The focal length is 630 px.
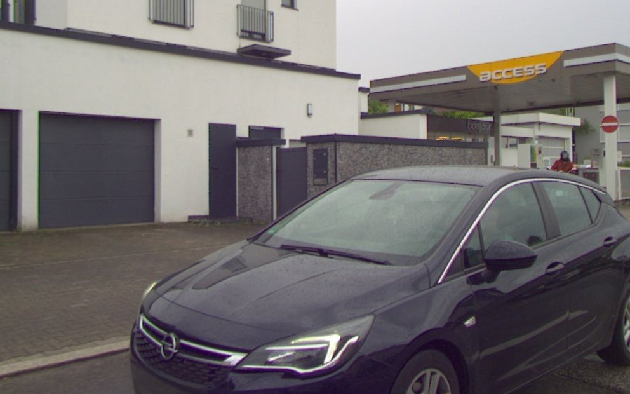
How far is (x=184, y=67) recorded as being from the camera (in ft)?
43.3

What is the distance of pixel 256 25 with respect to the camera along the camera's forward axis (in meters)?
21.0

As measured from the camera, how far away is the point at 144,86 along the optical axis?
1252 centimetres

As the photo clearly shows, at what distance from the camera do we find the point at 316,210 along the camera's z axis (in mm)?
4628

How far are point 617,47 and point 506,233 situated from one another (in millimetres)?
19720

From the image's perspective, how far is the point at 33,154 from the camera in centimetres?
1095

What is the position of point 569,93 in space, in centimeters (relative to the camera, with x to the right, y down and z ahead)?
(1178, -468, 3008)

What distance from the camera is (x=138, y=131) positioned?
41.8 ft

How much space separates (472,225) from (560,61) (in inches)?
795

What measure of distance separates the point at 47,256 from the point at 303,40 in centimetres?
1565

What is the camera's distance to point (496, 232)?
445 centimetres

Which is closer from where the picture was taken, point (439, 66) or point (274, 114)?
point (274, 114)

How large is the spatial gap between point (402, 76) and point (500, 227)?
23.8 meters

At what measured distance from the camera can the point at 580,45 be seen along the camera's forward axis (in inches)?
874

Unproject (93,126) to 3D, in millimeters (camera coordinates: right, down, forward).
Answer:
(-4371, -1338, 12014)

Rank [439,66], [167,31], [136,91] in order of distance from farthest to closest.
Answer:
1. [439,66]
2. [167,31]
3. [136,91]

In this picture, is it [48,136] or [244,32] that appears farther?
[244,32]

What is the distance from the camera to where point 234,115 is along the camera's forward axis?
1419 centimetres

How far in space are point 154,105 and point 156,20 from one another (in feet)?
21.5

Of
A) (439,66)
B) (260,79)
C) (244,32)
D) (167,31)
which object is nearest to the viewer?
(260,79)

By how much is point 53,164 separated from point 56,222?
105 centimetres

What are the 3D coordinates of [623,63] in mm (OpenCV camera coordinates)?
(10117, -4287, 21460)

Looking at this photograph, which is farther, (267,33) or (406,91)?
(406,91)
